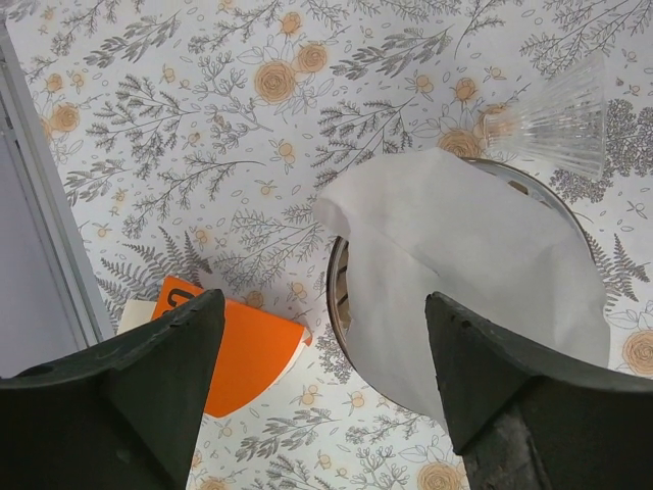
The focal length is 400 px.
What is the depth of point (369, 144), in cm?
36.5
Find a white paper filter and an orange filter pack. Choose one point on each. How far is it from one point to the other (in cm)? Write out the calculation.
White paper filter: at (459, 254), depth ≈ 13.4 cm
Orange filter pack: at (235, 352), depth ≈ 32.7 cm
Difference in the image plane ≈ 14.7 cm
Depth difference = 32.7 - 13.4 = 19.3 cm
Total distance = √(difference in the image plane² + depth difference²) = √(14.7² + 19.3²) = 24.3 cm
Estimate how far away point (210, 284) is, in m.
0.39
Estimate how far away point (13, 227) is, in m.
0.42
